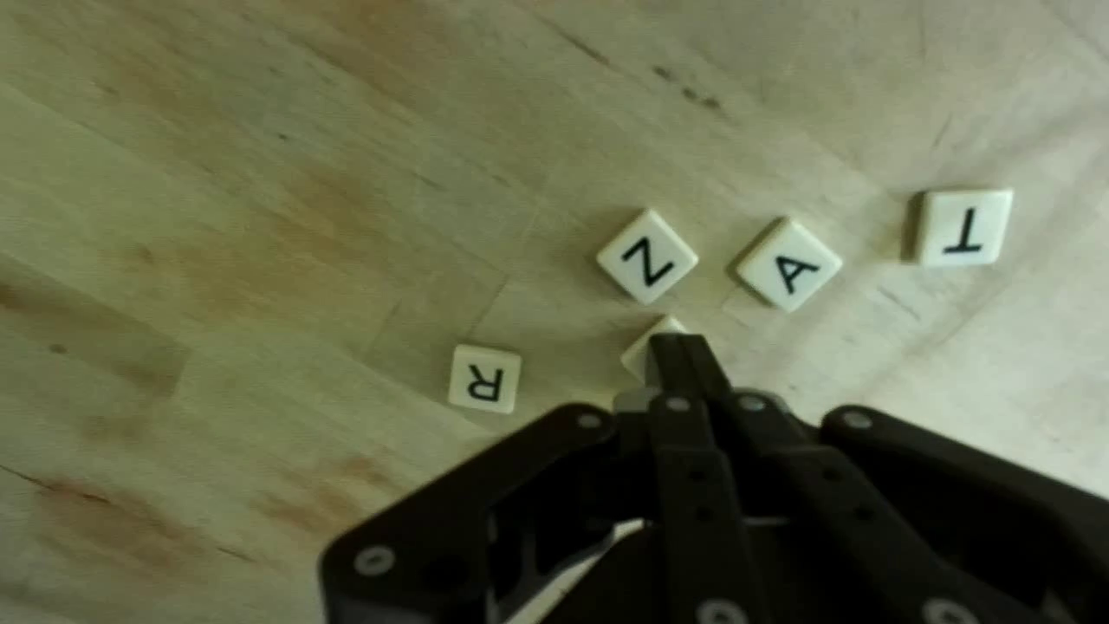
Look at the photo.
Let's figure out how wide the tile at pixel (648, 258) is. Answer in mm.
19 mm.
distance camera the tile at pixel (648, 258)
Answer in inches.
6.3 in.
